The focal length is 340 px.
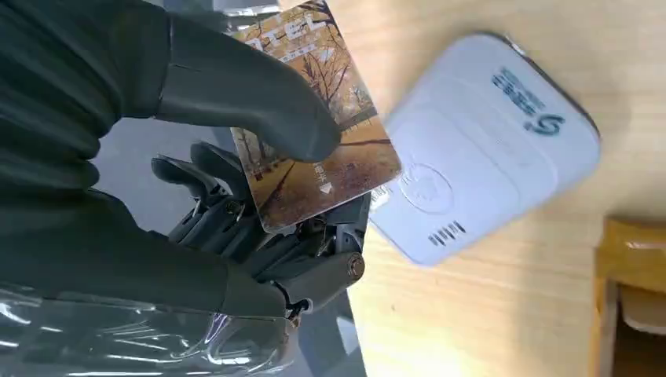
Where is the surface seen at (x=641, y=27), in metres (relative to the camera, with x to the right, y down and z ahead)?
(0.135, -0.072, 0.148)

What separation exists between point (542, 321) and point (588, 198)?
100 millimetres

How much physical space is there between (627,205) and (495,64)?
0.352 ft

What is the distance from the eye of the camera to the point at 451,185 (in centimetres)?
19.0

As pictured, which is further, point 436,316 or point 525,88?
point 436,316

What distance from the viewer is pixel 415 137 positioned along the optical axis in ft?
0.62

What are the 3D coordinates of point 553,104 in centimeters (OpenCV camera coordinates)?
(10.0, -3.9, 15.3)

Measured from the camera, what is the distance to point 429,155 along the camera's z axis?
0.621ft

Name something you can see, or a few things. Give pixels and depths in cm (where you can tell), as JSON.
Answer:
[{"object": "card", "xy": [356, 160]}, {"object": "white rounded sensor", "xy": [487, 141], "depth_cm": 17.2}]

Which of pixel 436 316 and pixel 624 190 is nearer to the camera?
pixel 624 190

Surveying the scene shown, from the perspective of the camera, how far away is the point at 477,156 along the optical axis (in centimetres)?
17.7

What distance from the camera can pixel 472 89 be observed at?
0.17m

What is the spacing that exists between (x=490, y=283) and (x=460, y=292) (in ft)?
0.09

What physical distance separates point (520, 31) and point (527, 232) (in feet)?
0.39

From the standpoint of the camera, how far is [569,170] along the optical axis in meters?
0.16

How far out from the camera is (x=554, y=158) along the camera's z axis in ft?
0.53

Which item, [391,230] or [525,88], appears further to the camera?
[391,230]

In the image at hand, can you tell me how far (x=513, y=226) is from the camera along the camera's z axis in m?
0.22
